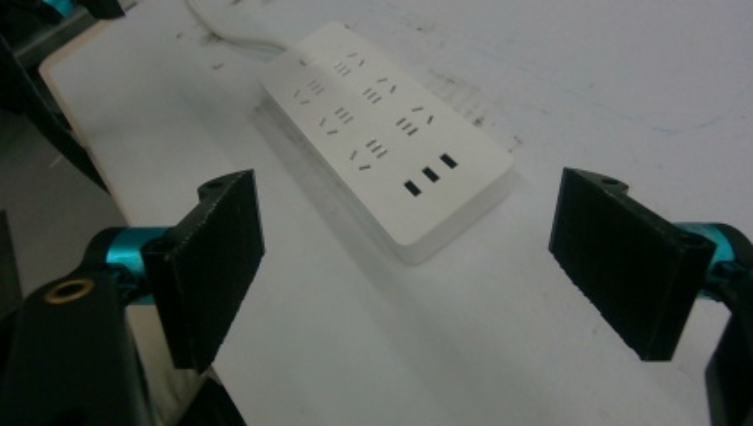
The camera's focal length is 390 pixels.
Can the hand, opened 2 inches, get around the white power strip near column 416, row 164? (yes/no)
No.
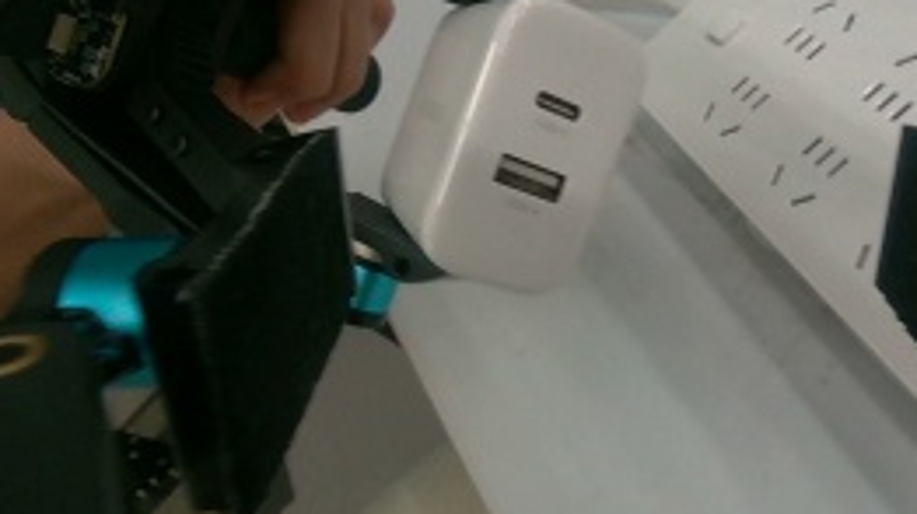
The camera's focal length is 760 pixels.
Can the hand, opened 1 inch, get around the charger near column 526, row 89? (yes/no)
No.
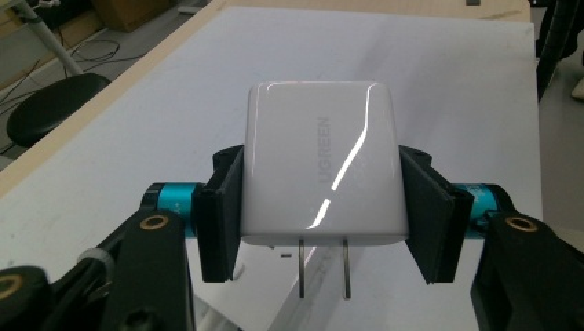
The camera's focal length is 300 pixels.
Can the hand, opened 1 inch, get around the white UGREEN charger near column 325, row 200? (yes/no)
No.
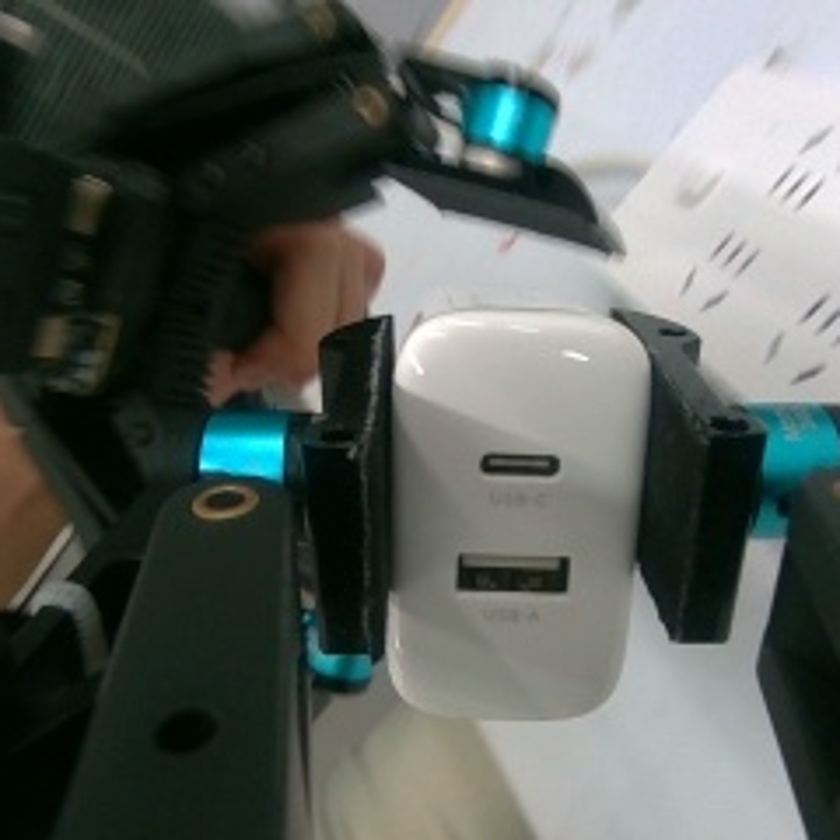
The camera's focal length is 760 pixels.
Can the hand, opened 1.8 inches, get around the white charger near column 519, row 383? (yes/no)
Yes.
